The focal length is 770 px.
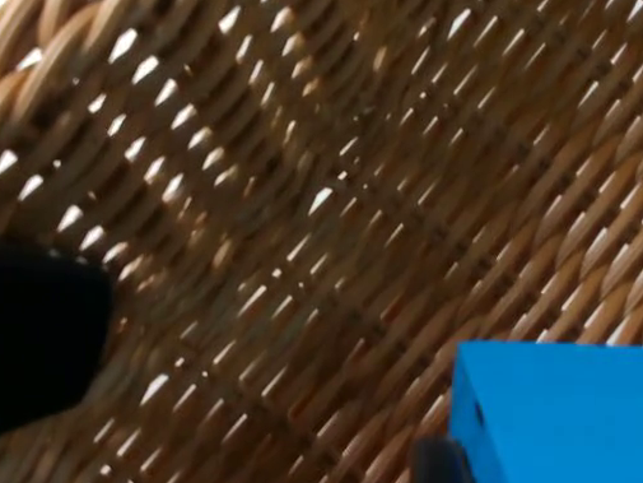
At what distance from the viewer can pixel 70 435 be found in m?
0.131

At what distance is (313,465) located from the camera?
16.0cm

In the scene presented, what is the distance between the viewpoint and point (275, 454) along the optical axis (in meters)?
0.157

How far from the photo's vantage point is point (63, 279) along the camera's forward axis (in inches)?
3.98

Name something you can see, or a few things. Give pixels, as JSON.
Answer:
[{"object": "blue cube", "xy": [610, 455]}]

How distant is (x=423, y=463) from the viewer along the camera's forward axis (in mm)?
105
